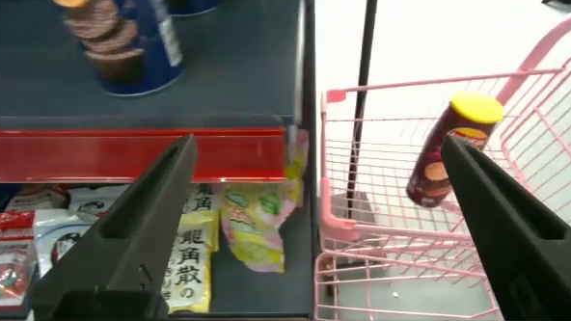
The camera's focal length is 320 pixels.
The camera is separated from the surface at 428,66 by 2086 millimeters.
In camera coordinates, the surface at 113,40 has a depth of 202 millimeters.
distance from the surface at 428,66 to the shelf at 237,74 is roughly 2164 millimeters
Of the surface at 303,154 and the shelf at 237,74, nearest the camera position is the shelf at 237,74.
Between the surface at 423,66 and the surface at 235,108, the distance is 2191 millimeters.
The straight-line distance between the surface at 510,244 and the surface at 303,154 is 466 millimeters.
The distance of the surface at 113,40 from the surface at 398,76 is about 2052 millimeters.
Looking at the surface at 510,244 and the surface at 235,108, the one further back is the surface at 235,108.
